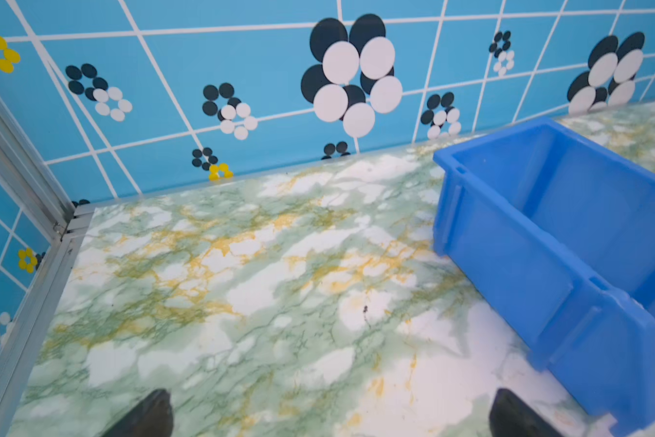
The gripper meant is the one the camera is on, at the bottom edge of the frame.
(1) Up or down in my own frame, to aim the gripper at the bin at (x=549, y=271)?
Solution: Down.
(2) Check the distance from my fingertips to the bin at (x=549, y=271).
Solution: 23.3 cm.
